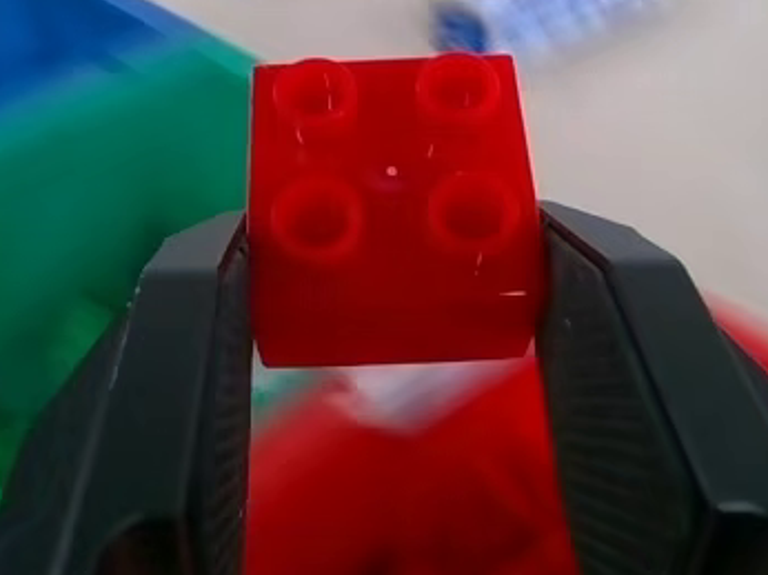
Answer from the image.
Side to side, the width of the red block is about 3 cm.
